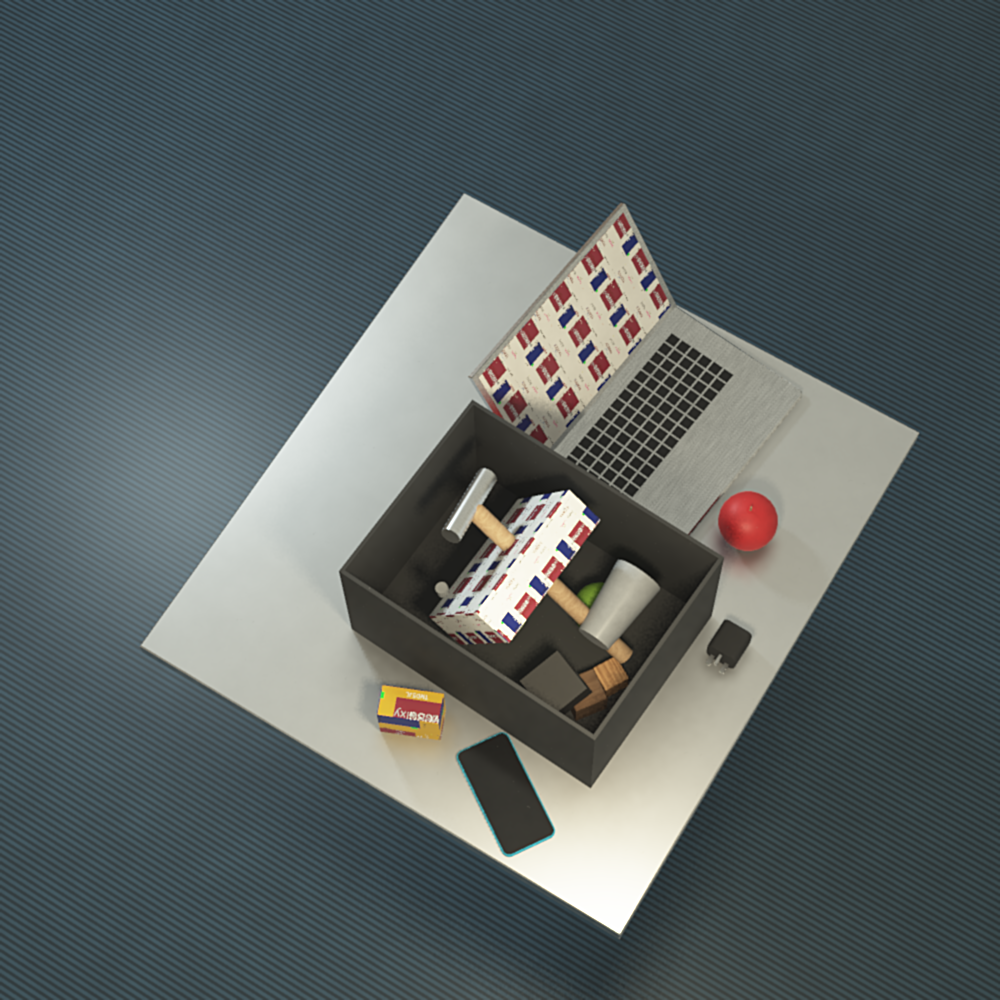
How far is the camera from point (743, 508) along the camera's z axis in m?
3.049

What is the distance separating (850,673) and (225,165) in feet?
5.030

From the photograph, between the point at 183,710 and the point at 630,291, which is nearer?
the point at 630,291

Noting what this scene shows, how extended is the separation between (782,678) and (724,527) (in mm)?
827

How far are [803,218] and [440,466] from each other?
1449mm

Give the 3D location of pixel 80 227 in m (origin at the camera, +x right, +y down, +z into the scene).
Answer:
(-0.796, -0.517, 4.198)

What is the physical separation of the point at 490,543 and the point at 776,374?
525mm

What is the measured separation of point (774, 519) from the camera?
120.43 inches

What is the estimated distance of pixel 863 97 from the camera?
4.288m

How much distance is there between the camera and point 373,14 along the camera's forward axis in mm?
4380

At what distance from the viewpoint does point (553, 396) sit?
10.245 ft

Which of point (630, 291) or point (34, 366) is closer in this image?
point (630, 291)

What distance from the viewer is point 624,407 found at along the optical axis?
3.184m

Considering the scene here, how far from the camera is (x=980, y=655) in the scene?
12.581 ft

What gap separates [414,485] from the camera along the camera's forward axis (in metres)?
2.929

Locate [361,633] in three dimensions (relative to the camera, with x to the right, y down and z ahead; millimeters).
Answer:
(-191, 184, 3054)

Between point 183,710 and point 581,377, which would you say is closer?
point 581,377
